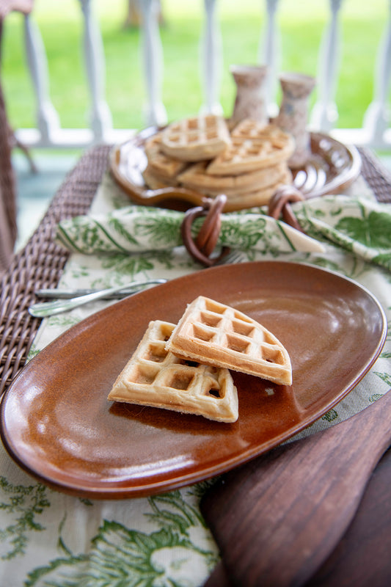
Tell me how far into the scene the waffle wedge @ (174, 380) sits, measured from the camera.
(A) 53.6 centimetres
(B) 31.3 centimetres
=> (A) 53.6 centimetres
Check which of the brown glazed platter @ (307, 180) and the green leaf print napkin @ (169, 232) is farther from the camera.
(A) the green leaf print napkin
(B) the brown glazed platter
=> (B) the brown glazed platter
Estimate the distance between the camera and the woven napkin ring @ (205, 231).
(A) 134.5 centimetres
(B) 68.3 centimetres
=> (B) 68.3 centimetres
